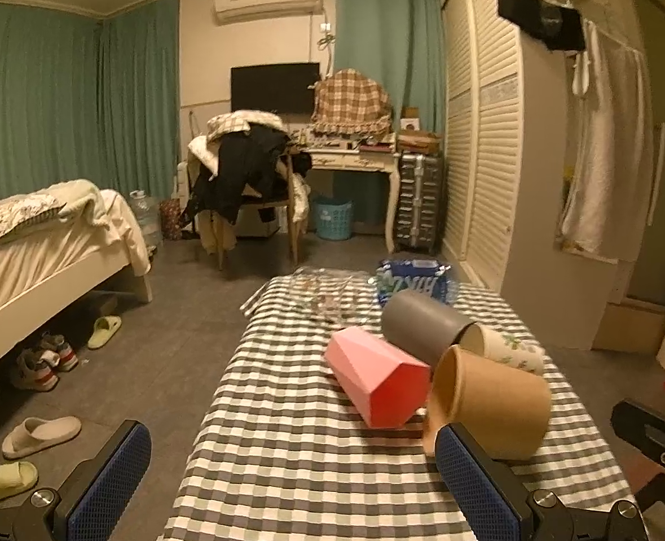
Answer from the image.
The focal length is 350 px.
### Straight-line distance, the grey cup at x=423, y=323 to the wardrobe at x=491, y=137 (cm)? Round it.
165 cm.

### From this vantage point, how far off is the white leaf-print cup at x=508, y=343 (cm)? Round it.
30 cm.

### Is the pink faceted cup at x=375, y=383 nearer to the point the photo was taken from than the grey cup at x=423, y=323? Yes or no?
Yes.

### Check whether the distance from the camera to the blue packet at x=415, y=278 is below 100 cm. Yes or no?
Yes.

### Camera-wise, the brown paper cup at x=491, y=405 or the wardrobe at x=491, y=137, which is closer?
The brown paper cup.

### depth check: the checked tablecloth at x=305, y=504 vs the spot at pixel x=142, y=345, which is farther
The spot at pixel x=142, y=345.

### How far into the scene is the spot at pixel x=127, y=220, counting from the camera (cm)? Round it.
139 cm.

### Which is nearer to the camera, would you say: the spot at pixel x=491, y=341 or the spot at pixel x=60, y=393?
The spot at pixel x=491, y=341.

